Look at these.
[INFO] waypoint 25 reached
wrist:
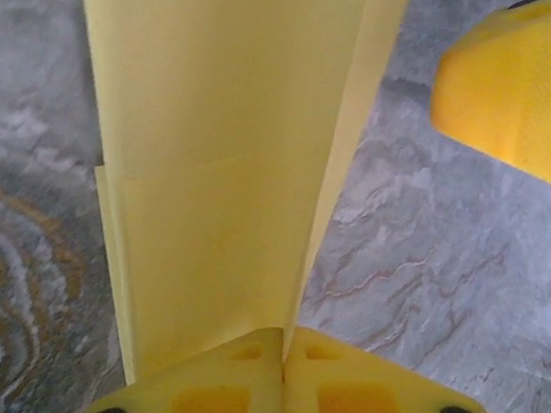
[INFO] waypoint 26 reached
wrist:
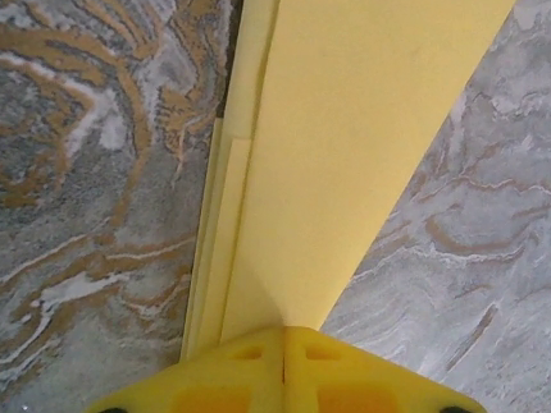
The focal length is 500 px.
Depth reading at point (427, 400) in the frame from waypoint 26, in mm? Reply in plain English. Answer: Measured from the camera, point (427, 400) in the frame from waypoint 26 is 66 mm away.
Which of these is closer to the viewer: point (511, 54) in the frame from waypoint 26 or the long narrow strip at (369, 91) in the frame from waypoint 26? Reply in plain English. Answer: Of point (511, 54) in the frame from waypoint 26 and the long narrow strip at (369, 91) in the frame from waypoint 26, the shallower in depth is the long narrow strip at (369, 91) in the frame from waypoint 26.
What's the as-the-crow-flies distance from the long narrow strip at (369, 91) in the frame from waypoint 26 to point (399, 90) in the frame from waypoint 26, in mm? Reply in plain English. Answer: From the long narrow strip at (369, 91) in the frame from waypoint 26 to point (399, 90) in the frame from waypoint 26 it is 8 mm.
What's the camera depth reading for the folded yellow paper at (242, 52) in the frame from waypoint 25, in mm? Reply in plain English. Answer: Seen from the camera, the folded yellow paper at (242, 52) in the frame from waypoint 25 lies at a depth of 94 mm.
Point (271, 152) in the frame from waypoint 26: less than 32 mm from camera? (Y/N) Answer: N.
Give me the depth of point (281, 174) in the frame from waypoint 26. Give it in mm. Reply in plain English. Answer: The range from the camera to point (281, 174) in the frame from waypoint 26 is 81 mm.
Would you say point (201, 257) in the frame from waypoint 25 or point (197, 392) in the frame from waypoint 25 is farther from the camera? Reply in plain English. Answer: Between point (201, 257) in the frame from waypoint 25 and point (197, 392) in the frame from waypoint 25, the more distant from the lens is point (201, 257) in the frame from waypoint 25.
